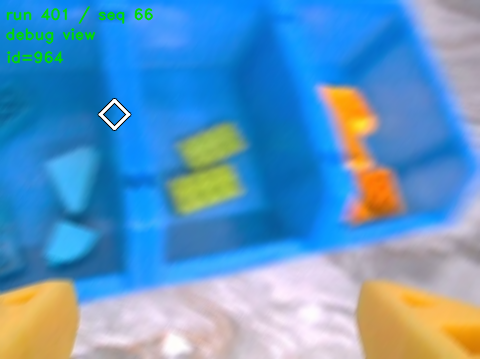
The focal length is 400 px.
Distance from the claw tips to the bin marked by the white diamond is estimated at 20.2 centimeters.
